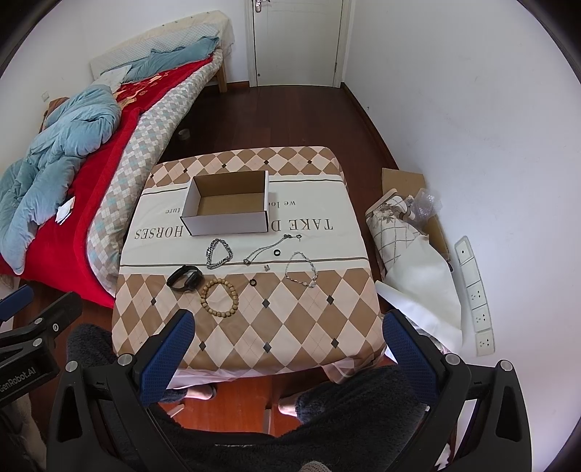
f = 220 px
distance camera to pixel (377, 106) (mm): 1259
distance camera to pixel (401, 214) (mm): 828
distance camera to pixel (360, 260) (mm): 453
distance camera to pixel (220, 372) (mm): 354
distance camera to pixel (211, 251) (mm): 454
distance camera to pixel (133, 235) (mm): 471
